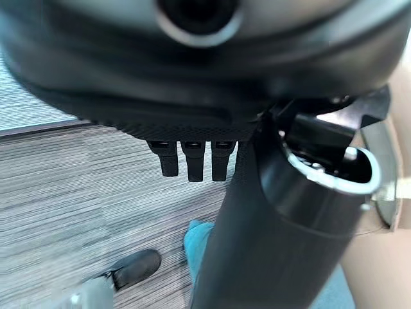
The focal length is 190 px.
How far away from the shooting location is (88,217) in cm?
52.3

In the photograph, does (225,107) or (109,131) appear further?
(109,131)

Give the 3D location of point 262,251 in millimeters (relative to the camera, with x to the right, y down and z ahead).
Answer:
(19, 35, 77)

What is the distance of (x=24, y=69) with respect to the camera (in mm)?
50

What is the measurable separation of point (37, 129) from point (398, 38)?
706 millimetres

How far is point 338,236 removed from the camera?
67 millimetres

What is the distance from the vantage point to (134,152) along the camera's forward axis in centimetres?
58.2

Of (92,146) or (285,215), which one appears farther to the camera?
(92,146)

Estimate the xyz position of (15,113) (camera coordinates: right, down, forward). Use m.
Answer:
(-0.522, -0.127, 0.503)

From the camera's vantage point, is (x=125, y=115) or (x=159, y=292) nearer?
(x=125, y=115)

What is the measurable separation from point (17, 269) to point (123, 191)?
0.296 meters

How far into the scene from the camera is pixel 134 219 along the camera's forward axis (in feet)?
1.810

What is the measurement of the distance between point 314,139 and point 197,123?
0.137ft

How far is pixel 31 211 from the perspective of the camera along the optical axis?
1.613 feet

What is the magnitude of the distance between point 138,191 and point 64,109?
546 millimetres

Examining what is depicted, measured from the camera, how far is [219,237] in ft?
0.307

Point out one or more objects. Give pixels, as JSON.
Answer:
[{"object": "blue cushion", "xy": [197, 239]}]

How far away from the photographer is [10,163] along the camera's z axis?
0.494m
